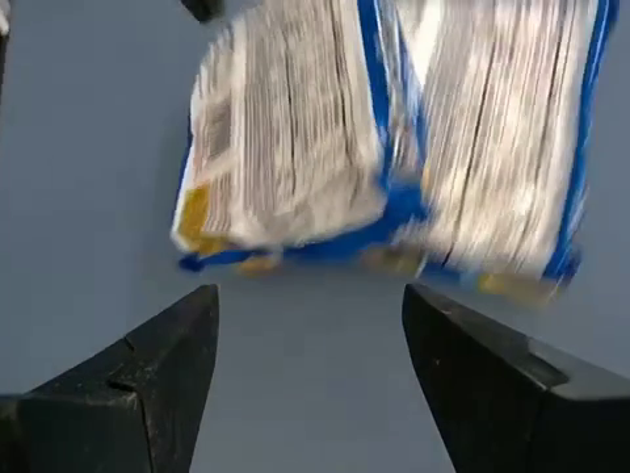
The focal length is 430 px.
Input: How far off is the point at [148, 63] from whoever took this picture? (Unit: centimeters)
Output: Its depth is about 26.2 cm.
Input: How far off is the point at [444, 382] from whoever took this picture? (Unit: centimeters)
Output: Its depth is about 8.9 cm.
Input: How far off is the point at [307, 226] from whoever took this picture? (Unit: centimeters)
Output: Its depth is about 14.5 cm.
